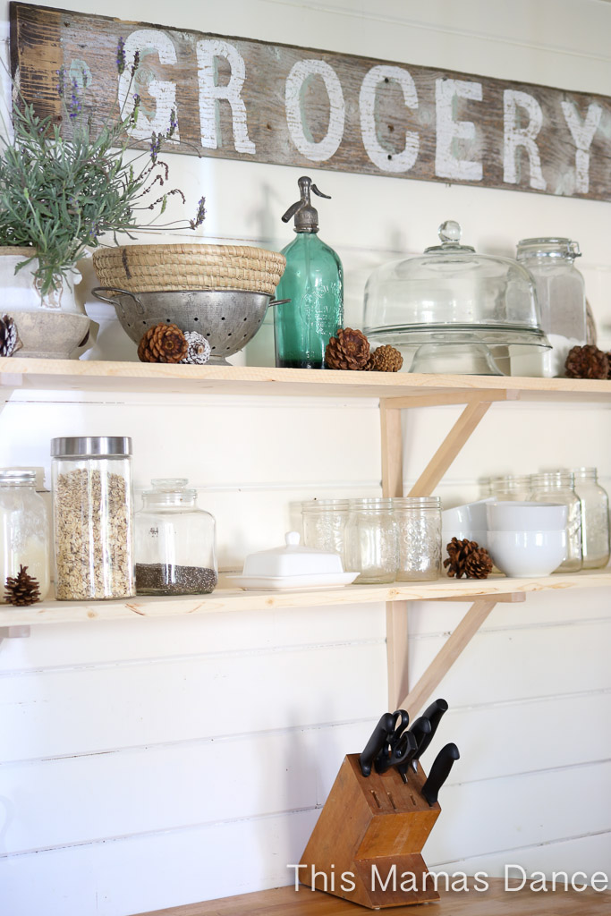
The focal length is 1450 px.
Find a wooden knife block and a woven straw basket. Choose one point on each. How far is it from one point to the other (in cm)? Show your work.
Wooden knife block: at (371, 838), depth: about 222.6 cm
Woven straw basket: at (189, 267), depth: about 208.7 cm
Gap across the image: about 90.2 cm
Depth gap = 222.6 - 208.7 = 13.9 cm
Total distance = sqrt(gap across the image^2 + depth gap^2) = sqrt(90.2^2 + 13.9^2) = 91.3 cm
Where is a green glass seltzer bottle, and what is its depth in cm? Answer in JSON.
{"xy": [307, 291], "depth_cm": 229.5}
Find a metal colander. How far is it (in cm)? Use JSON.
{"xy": [193, 314], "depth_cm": 210.8}
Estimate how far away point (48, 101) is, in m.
2.249
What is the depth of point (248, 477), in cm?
240.6
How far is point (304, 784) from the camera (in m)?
2.421
